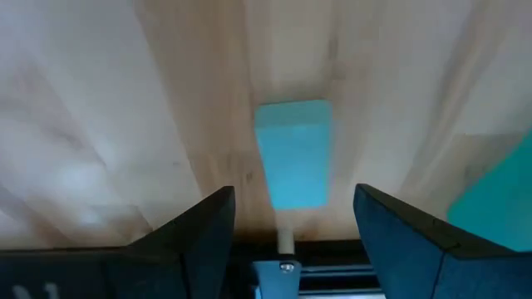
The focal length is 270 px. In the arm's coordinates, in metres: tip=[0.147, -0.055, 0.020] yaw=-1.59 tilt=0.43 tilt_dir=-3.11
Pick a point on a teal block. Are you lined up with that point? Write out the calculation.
Teal block: pixel (293, 124)
Where the gripper would land: (290, 156)
Offset right in the image ≈ 0.001 m
Offset up in the image ≈ 0.019 m
Image right, in the arm's axes = (cos(yaw), sin(yaw)) = (cos(-1.59), sin(-1.59)) = (-0.019, -1.000)
Image up, in the arm's axes = (-sin(yaw), cos(yaw)) = (1.000, -0.019)
Move = offset right × image right + offset up × image up = 0.001 × (-0.019, -1.000) + 0.019 × (1.000, -0.019) = (0.019, -0.001) m
Target = tip + move = (0.147, -0.055) + (0.019, -0.001) = (0.166, -0.056) m
Length of the move = √(0.019² + (-0.001)²) = 0.019 m
Lined up (within 0.02 m)? 0.019 < 0.02, so yes
